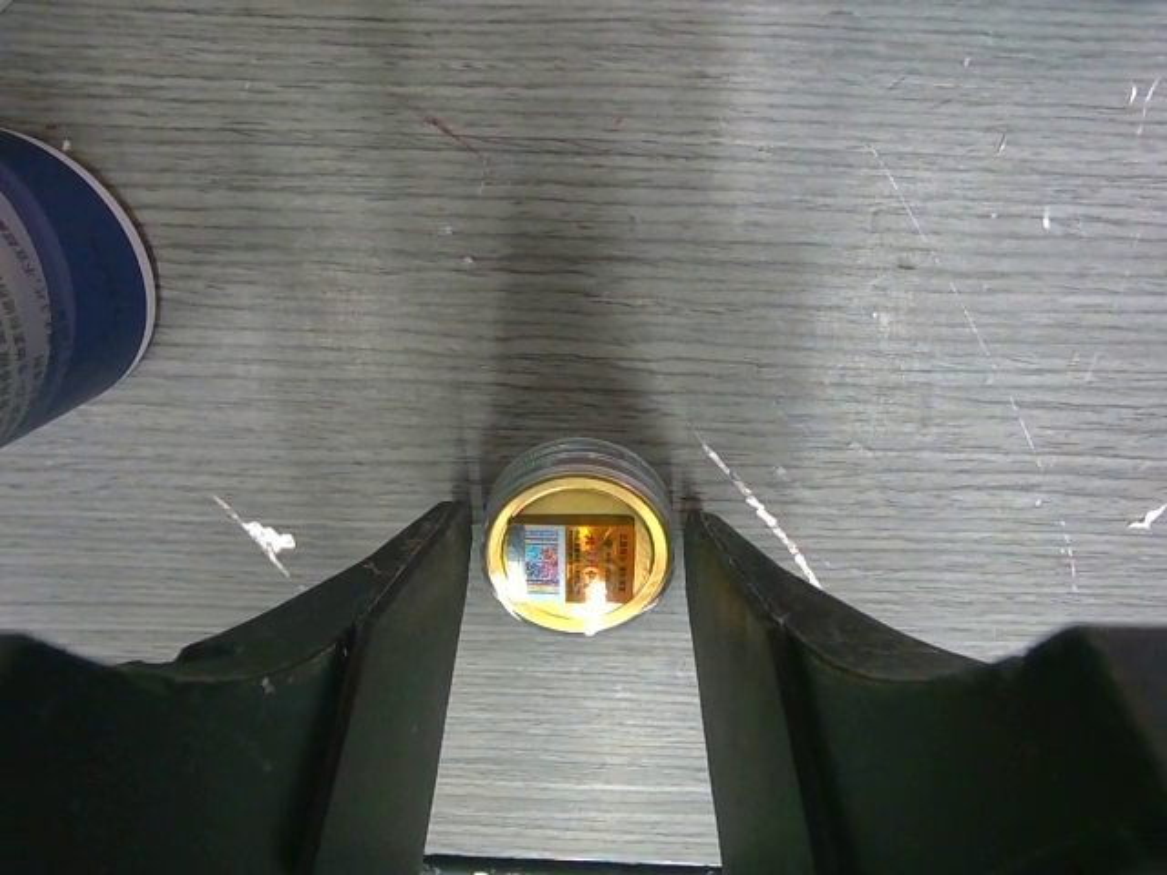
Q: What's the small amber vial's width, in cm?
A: Approximately 4 cm.
